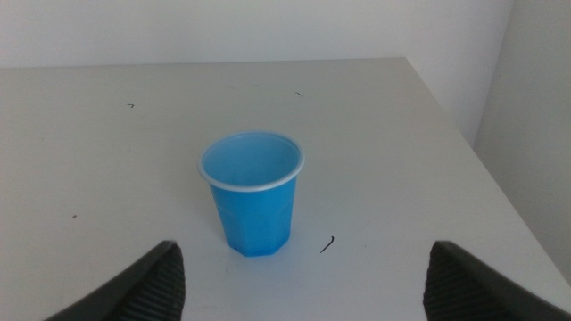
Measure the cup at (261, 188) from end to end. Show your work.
Actual span ≈ 9.1 cm
Edges: (239, 133), (283, 243)
Span in pixels = √((283 - 239)² + (243 - 133)²) = 118 px
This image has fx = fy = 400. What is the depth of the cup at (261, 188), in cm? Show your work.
Distance from the camera = focal length · actual span / span in pixels = 400 · 9.1 / 118 = 30.8 cm
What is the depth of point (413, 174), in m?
0.39
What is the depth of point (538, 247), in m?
0.31
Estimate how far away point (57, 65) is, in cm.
62.9
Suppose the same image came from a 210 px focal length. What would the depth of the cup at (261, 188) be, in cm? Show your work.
Distance from the camera = focal length · actual span / span in pixels = 210 · 9.1 / 118 = 16.2 cm
